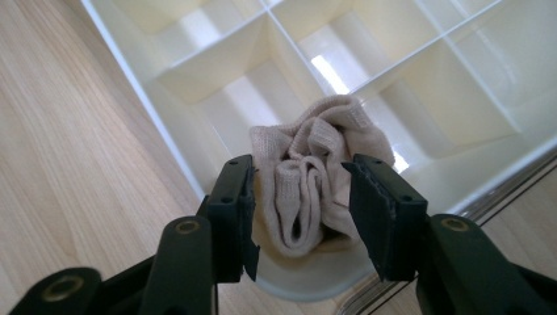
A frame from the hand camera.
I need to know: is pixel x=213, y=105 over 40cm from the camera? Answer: No.
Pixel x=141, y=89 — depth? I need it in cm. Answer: 10.3cm.
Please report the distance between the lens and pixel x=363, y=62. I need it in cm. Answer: 18.3cm.
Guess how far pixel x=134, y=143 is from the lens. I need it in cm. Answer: 18.1cm.
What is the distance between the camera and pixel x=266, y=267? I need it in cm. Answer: 9.5cm.
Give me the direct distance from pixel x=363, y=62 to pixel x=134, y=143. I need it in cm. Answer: 15.5cm.
